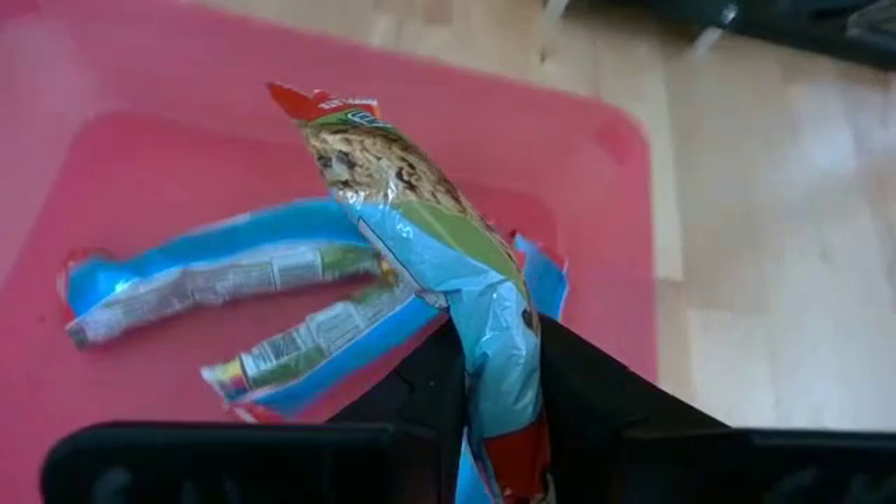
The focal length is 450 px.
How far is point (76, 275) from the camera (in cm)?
16.1
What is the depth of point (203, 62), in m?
0.187
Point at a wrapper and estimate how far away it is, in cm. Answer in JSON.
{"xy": [409, 209], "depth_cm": 8.9}
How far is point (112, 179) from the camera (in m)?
0.199
